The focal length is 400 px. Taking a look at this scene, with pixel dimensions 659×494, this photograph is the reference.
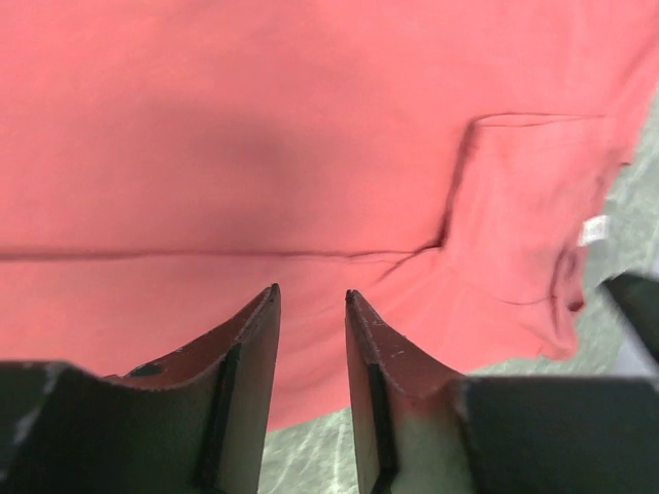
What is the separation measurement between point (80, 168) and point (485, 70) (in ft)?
0.81

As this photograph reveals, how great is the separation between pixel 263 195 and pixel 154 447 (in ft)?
0.56

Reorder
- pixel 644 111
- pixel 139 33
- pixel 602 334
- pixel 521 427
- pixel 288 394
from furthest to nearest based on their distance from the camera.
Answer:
1. pixel 602 334
2. pixel 644 111
3. pixel 288 394
4. pixel 139 33
5. pixel 521 427

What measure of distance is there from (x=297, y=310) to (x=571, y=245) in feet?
1.04

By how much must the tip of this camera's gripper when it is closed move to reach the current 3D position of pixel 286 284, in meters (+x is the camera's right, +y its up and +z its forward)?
(-0.018, -0.003, 0.086)

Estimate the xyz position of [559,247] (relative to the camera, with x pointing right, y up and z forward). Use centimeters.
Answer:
(23.1, 0.2, 39.8)

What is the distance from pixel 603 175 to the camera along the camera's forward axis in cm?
40.3

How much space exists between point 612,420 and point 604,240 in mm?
514

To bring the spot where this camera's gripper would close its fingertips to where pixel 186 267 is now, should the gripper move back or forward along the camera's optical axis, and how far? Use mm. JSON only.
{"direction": "forward", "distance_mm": 51}

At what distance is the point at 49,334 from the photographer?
0.18 meters

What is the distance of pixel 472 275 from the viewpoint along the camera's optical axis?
0.33 meters

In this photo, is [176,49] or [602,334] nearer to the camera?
[176,49]

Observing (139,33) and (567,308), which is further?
(567,308)

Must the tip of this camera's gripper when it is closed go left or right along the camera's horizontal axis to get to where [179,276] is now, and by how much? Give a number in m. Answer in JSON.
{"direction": "left", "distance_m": 0.068}

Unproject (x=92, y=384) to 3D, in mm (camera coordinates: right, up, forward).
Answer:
(-22, -12, 37)

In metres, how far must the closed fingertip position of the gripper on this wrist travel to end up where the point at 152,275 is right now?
0.09

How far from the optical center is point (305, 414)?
0.28 metres

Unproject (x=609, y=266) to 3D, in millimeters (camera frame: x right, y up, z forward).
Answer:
(338, -20, 479)

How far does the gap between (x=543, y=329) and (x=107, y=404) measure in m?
0.46

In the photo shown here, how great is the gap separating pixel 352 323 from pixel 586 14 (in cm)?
34.2

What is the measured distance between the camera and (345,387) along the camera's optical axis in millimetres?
291

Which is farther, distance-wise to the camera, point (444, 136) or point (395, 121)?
point (444, 136)

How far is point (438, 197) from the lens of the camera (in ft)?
0.92

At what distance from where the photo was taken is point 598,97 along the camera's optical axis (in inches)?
13.93

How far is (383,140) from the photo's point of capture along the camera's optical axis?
24.1 centimetres

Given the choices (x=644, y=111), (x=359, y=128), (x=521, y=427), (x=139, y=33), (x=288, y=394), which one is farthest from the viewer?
(x=644, y=111)

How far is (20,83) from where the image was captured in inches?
5.72
